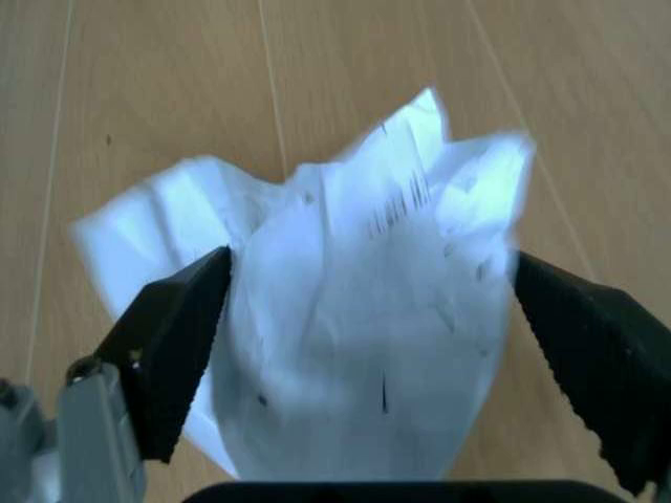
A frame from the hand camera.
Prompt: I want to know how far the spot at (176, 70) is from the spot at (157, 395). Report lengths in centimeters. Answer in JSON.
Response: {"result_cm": 19.7}

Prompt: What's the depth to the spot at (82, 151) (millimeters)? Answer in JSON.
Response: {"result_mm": 208}

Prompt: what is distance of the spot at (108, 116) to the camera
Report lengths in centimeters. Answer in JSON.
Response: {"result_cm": 21.6}

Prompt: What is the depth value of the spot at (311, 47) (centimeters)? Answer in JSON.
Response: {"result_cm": 22.3}

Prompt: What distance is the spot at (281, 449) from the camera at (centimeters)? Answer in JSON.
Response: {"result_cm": 13.4}

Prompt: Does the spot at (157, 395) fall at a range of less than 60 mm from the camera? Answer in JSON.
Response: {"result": false}

